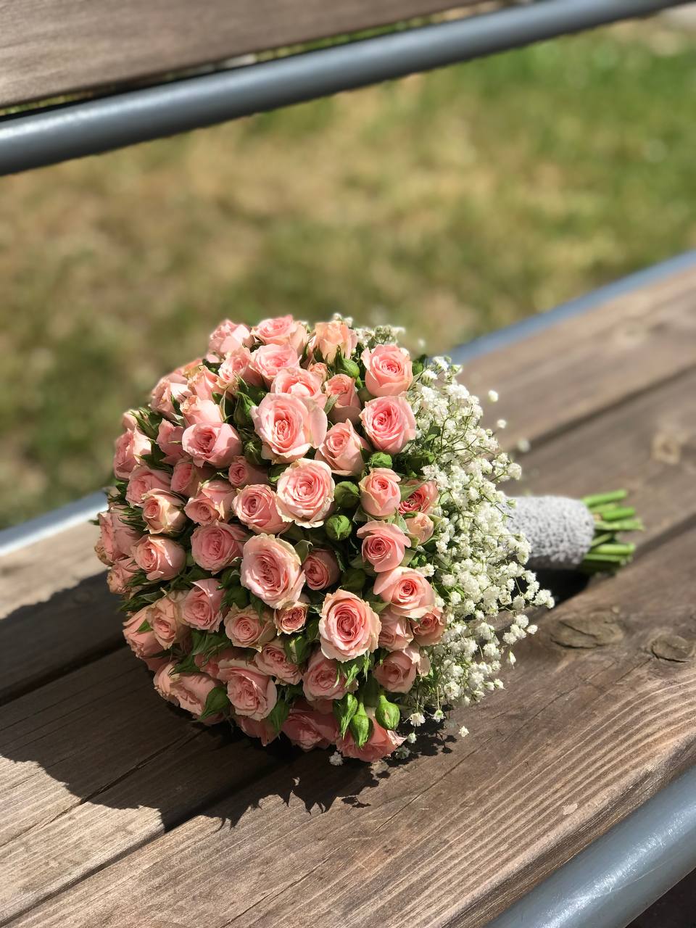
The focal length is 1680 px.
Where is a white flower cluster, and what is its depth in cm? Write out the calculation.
Position in the image: (470, 547)
Edge pixels: (456, 365), (464, 733)
Span in pixels = √((464 − 456)² + (733 − 365)²) = 368 px
True span ≈ 19.1 cm
Distance = focal length × true span / span in pixels = 1680 × 19.1 / 368 = 87.2 cm
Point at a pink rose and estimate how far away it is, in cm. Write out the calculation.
Position in the image: (272, 570)
Edge pixels: (254, 536), (290, 602)
Span in pixels = √((290 − 254)² + (602 − 536)²) = 75 px
True span ≈ 3.6 cm
Distance = focal length × true span / span in pixels = 1680 × 3.6 / 75 = 80.6 cm
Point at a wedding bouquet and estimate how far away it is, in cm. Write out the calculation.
Position in the image: (330, 539)
Edge pixels: (112, 487), (620, 562)
Span in pixels = √((620 − 112)² + (562 − 487)²) = 514 px
True span ≈ 26.0 cm
Distance = focal length × true span / span in pixels = 1680 × 26.0 / 514 = 85.0 cm
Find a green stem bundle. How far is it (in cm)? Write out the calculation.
Position in the image: (609, 532)
Edge pixels: (605, 573), (615, 490)
Span in pixels = √((615 − 605)² + (573 − 490)²) = 84 px
True span ≈ 5.2 cm
Distance = focal length × true span / span in pixels = 1680 × 5.2 / 84 = 104.0 cm
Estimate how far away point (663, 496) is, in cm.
111.9
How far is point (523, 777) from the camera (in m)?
0.869
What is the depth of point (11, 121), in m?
1.015
